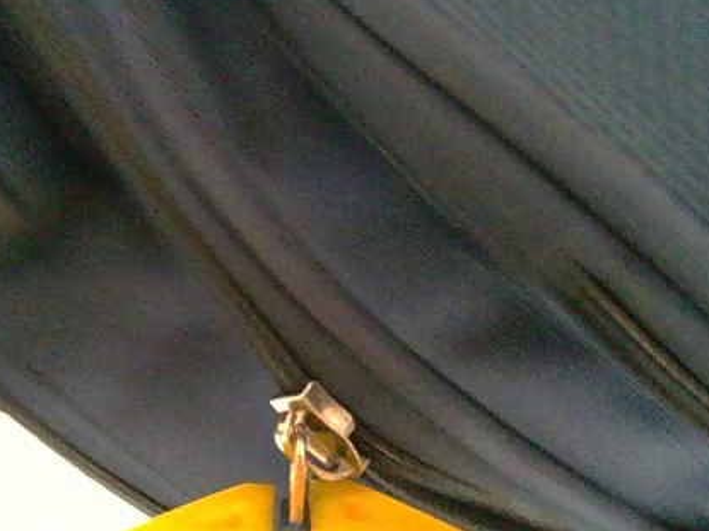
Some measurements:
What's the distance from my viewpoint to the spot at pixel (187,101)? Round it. approx. 9 centimeters
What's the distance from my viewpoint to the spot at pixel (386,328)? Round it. approx. 10 centimeters
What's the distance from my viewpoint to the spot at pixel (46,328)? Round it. approx. 12 centimeters
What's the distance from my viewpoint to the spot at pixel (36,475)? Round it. approx. 14 centimeters
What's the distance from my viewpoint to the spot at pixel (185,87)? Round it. approx. 9 centimeters
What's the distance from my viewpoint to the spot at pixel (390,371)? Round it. approx. 10 centimeters
